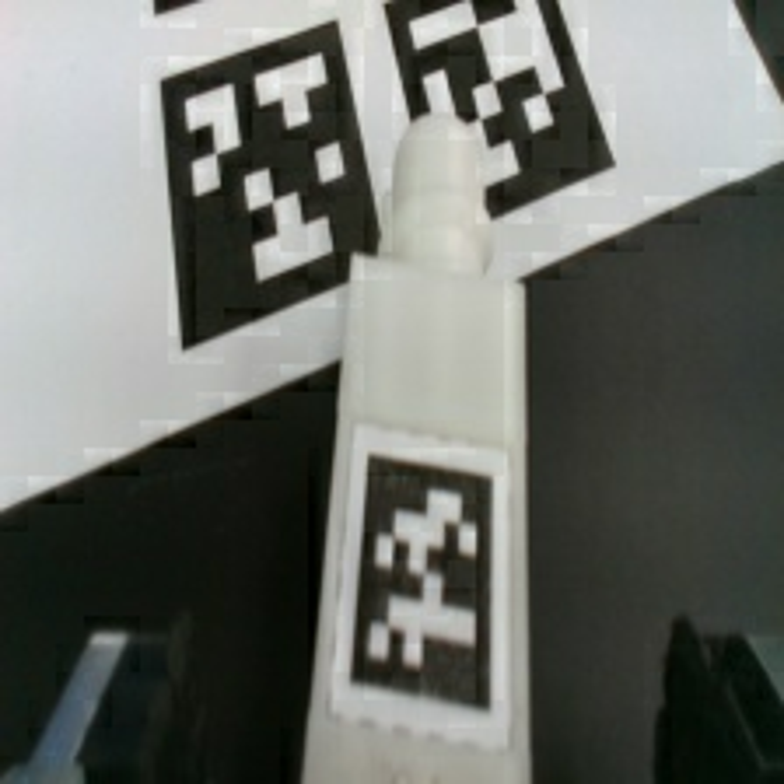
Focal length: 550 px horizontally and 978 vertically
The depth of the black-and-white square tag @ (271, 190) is 13.7 centimetres.
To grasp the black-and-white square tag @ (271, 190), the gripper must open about 4.8 centimetres.
